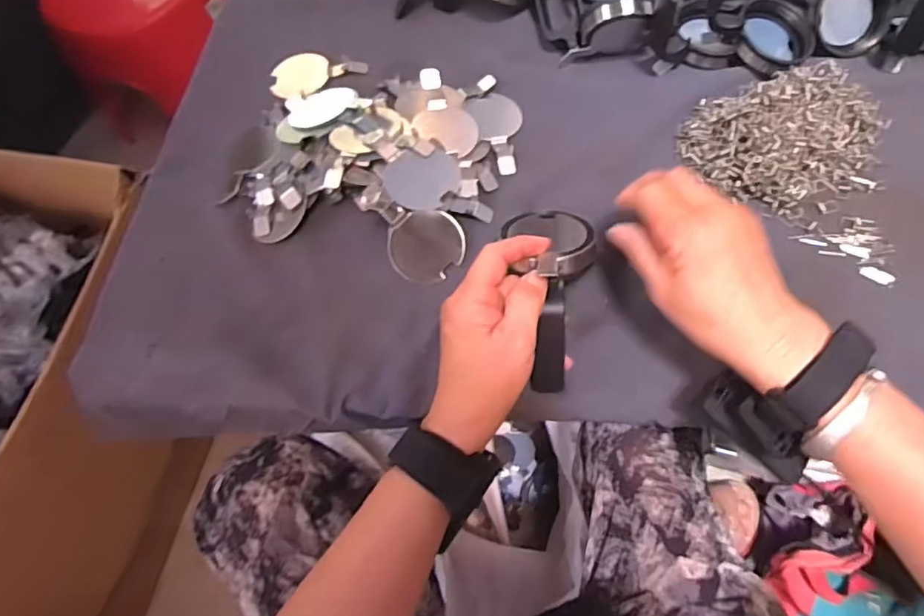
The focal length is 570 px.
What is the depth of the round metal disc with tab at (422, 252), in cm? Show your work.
Endpoints: (386, 247), (466, 247)
True size ≈ 6.1 cm
Size in the image = 466 - 386 = 80 px
Distance from the camera = focal length * true size / size in the image = 570 * 6.1 / 80 = 43.5 cm
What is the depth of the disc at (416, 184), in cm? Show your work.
Endpoints: (381, 177), (461, 177)
True size ≈ 6.2 cm
Size in the image = 461 - 381 = 80 px
Distance from the camera = focal length * true size / size in the image = 570 * 6.2 / 80 = 44.2 cm
